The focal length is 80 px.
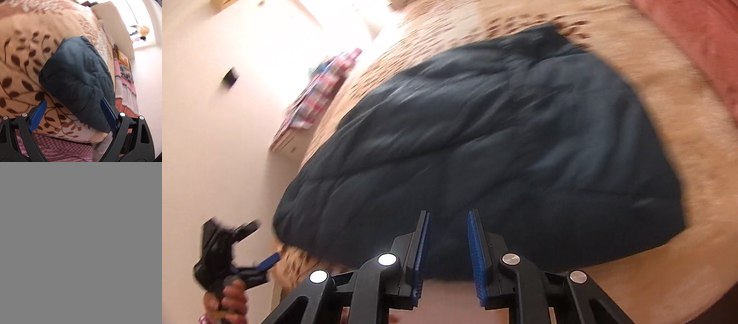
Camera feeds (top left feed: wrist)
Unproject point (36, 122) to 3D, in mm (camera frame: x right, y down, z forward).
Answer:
(-50, 48, 66)

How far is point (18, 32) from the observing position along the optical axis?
104mm

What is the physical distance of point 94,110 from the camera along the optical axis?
0.633 feet

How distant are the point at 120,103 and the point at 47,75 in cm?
77.3

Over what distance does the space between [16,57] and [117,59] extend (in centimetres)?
141.4

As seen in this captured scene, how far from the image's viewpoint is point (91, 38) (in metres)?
0.491

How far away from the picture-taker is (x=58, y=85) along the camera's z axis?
0.148 meters

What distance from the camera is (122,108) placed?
0.774 m

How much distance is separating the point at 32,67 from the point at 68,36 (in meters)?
0.200

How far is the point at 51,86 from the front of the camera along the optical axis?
146 mm

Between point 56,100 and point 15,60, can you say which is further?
point 56,100

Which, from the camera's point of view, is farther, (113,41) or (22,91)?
(113,41)

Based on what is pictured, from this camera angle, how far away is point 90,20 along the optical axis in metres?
0.643

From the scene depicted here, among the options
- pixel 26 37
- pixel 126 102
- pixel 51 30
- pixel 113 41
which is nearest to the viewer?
pixel 26 37

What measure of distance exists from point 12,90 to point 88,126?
29.8 cm

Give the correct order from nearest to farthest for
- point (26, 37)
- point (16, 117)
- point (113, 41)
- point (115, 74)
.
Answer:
1. point (16, 117)
2. point (26, 37)
3. point (115, 74)
4. point (113, 41)

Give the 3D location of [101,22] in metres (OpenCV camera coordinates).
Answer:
(0.453, -1.184, 1.181)

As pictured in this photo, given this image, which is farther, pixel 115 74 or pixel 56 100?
pixel 115 74

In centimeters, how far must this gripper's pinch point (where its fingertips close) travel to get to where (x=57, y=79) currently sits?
5.1

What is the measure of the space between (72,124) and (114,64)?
1.127m

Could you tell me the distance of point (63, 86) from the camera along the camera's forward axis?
0.151 metres

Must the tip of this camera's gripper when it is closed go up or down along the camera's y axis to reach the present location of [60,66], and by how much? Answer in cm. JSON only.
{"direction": "up", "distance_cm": 6.1}

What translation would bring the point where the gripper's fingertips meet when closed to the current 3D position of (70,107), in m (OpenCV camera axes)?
(-0.011, 0.031, 0.041)

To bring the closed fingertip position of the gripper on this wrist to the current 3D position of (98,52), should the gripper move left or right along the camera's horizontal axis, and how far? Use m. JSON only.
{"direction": "right", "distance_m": 0.152}

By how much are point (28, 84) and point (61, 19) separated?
0.302 m

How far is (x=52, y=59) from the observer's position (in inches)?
5.36

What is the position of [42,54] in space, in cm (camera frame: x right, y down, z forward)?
(-9.5, -6.7, 16.2)
